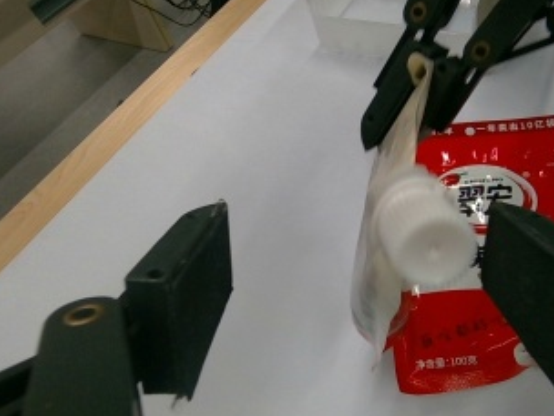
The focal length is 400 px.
Prompt: If you measured straight from point (197,318) to the white screw cap at (421,228) with a ruler, what would you get?
a) 1.5 in b) 2.1 in
Response: b

Prompt: i need the depth for point (256,50)
a) 20.0 in b) 36.8 in
Response: a

Prompt: Depth estimate for the white screw cap at (421,228), please.
a) 11.5 in b) 20.4 in c) 6.5 in d) 3.6 in
Response: d

Prompt: Report the depth value at point (265,353).
a) 22.5 in b) 5.8 in c) 44.0 in d) 11.4 in
Response: d

